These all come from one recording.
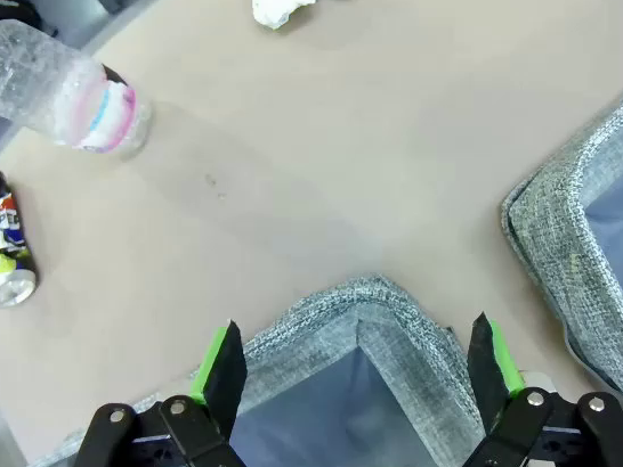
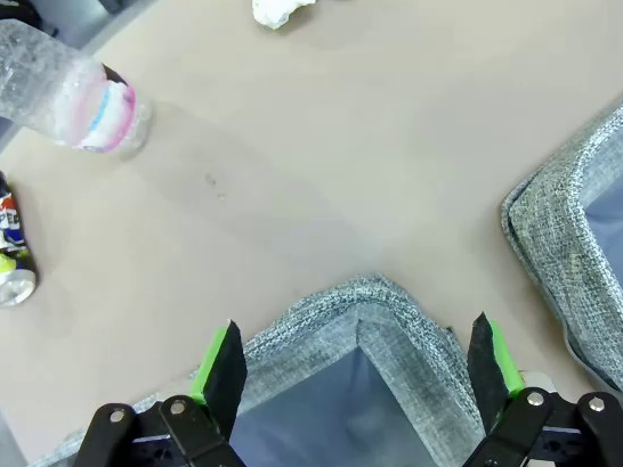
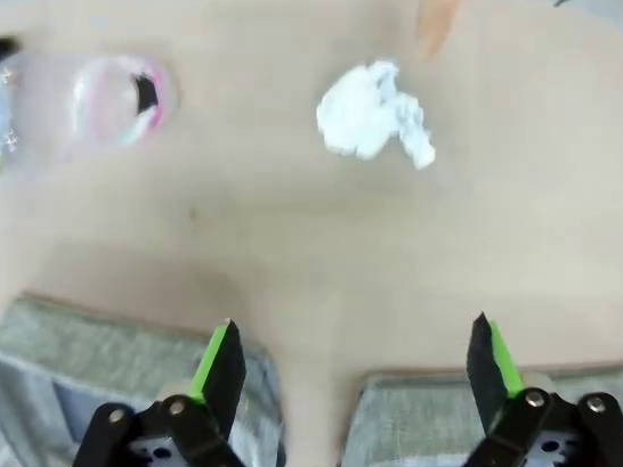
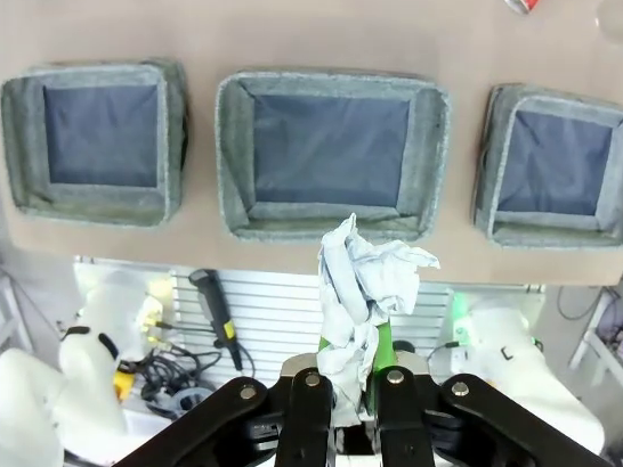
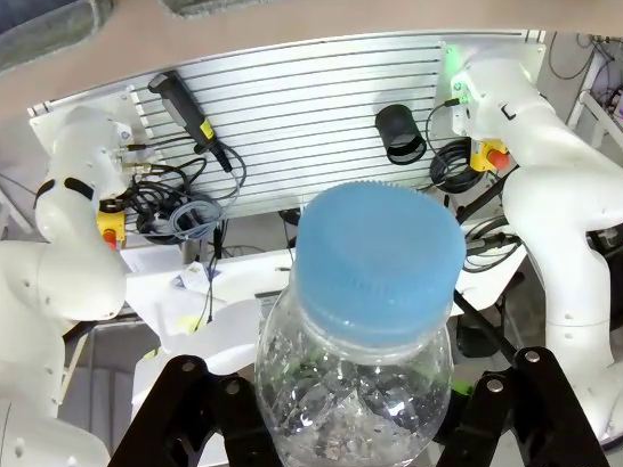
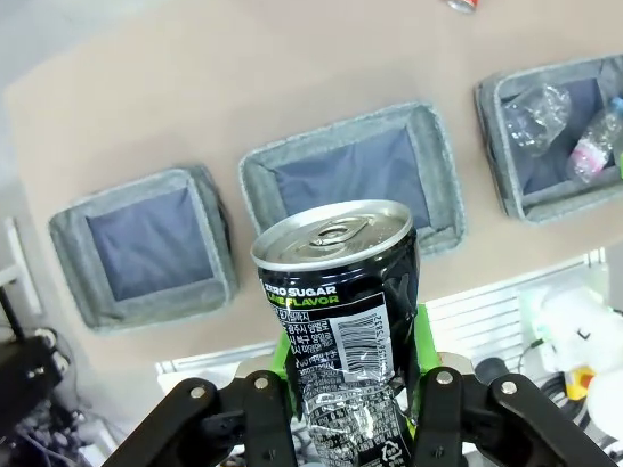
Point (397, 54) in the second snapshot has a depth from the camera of 24.7 cm.
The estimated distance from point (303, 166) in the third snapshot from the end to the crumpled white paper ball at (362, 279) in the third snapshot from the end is 46.3 cm.
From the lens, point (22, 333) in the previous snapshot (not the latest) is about 40.7 cm away.
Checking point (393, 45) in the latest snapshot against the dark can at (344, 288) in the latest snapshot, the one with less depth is the dark can at (344, 288) in the latest snapshot.
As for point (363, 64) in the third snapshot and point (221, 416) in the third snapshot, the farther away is point (363, 64) in the third snapshot.
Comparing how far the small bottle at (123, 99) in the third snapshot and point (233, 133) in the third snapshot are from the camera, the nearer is the small bottle at (123, 99) in the third snapshot.
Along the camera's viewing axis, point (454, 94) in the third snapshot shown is 24.4 cm out.
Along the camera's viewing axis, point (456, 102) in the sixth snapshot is 58.6 cm out.
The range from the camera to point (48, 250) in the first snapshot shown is 29.2 cm.
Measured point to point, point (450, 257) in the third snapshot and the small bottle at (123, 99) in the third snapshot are 23.5 cm apart.
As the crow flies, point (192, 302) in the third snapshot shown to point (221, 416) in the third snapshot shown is 21.4 cm.
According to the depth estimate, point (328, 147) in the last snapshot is 60.7 cm from the camera.
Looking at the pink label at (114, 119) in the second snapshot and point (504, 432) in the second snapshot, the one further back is the pink label at (114, 119) in the second snapshot.
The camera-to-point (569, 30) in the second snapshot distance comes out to 22.3 cm.
